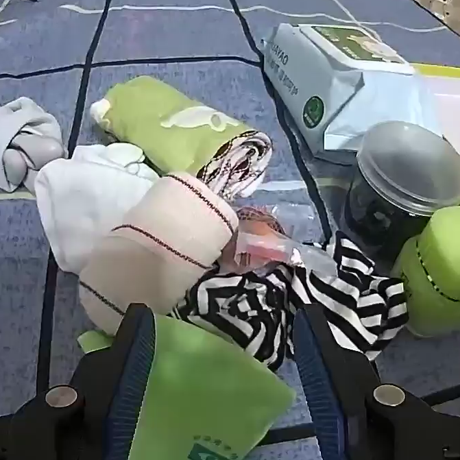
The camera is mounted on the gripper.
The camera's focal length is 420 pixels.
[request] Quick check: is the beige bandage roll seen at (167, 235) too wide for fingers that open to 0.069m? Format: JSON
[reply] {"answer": false}
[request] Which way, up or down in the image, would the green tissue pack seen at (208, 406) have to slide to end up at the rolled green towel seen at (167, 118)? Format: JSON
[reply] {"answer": "up"}
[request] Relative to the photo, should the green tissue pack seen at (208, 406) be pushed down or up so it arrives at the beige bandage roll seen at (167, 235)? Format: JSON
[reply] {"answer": "up"}
